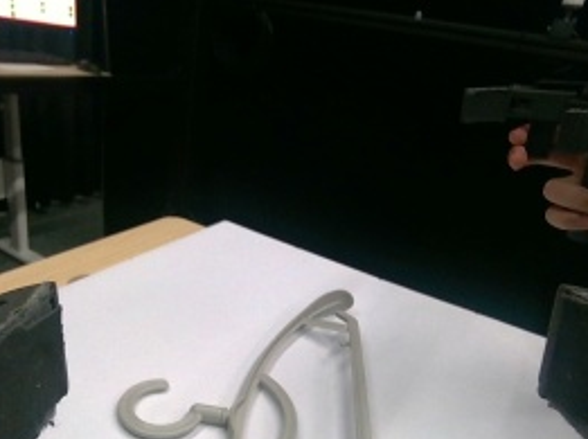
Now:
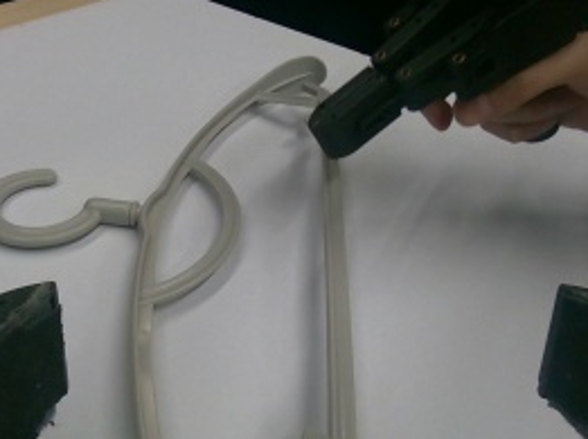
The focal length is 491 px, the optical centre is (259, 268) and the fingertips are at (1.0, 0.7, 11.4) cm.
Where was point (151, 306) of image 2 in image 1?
out of view
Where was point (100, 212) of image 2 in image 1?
[201, 414]
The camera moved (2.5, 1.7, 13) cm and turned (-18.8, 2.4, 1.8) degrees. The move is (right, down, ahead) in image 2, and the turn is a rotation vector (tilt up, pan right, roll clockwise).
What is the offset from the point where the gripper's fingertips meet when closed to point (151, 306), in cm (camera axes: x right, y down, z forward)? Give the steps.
Same point in image 1: out of view, so can't triangulate
Depth by eye ≈ 22.3 cm
Right of the camera = (x - centre x) × depth / focal length = (151 - 259) × 22.3 / 491 = -4.9 cm
Down from the camera = (y - centre y) × depth / focal length = (306 - 268) × 22.3 / 491 = 1.7 cm
From the fingertips = (right, down, depth) - fingertips = (-4.9, 1.7, 22.3) - (1.0, 0.7, 11.4) = (-5.9, 1.0, 10.9) cm
Would closing now pinch that exact spot? no
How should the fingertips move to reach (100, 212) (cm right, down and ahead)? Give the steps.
Same point in image 1: (201, 414)
Lens distortion: small
Corrected for the turn = (201, 414) rotated by (18.8, -2.4, -1.8) degrees = (185, 251)
Parallax in x = 185 - 100 = 85 px
Pixels from centre = 185 - 259 = -74 px
Depth = (focal length × move right - pixels from centre × move ahead) / parallax = (491 × 2.5 - (-74) × 13) / 85 = (1227.5 - (-962)) / 85 = 2189.5 / 85 = 25.8 cm
Right of the camera = (x - centre x) × depth / focal length = (100 - 259) × 25.8 / 491 = -8.4 cm
Down from the camera = (y - centre y) × depth / focal length = (212 - 268) × 25.8 / 491 = -2.9 cm
From the fingertips = (right, down, depth) - fingertips = (-8.4, -2.9, 25.8) - (1.0, 0.7, 11.4) = (-9.4, -3.6, 14.4) cm
Would closing now pinch that exact spot? no
